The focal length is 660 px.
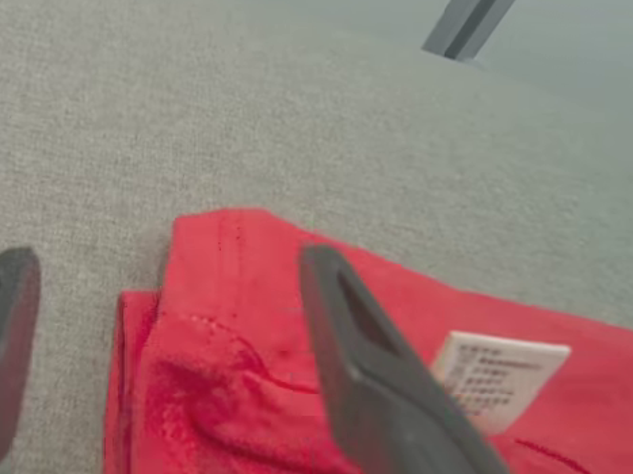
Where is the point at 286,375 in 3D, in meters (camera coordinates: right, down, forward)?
(-0.007, 0.031, 0.148)

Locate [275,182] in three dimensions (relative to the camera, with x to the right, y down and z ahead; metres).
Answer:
(-0.014, -0.019, 0.231)

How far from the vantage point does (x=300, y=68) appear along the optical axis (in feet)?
0.98

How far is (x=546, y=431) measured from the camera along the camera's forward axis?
0.593 feet

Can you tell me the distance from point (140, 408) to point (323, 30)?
0.25 meters

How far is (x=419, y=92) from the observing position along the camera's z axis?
1.094ft

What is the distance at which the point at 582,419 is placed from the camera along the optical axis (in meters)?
0.19

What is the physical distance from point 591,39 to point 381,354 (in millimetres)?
754

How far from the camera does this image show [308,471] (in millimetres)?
148

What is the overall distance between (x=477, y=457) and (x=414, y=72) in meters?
0.30

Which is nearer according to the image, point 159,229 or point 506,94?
point 159,229

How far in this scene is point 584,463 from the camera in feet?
0.59

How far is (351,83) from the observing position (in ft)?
1.01

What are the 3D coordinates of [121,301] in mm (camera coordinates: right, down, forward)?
(-50, 17, 164)

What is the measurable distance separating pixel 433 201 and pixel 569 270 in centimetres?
5.6

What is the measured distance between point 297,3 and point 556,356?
0.57 metres

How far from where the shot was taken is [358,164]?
0.26m

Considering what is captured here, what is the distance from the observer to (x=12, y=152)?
0.621 ft

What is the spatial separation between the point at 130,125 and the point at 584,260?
18.0 cm
